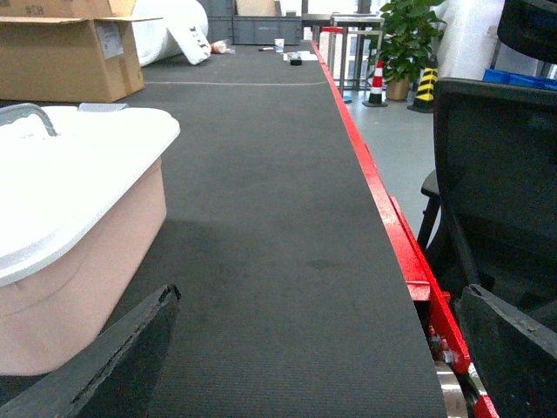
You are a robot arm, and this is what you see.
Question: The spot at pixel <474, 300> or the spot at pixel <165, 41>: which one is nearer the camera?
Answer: The spot at pixel <474, 300>

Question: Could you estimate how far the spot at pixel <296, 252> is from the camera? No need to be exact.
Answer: 19 inches

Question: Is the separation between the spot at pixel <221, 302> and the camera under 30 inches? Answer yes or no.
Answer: Yes

